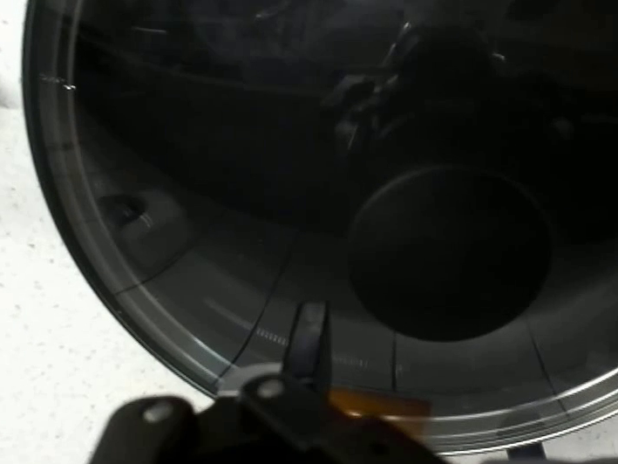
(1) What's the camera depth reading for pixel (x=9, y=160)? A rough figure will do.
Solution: About 0.31 m from the camera.
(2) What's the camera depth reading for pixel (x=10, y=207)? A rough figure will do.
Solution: About 0.32 m from the camera.
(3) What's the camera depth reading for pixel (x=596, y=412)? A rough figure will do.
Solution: About 0.27 m from the camera.
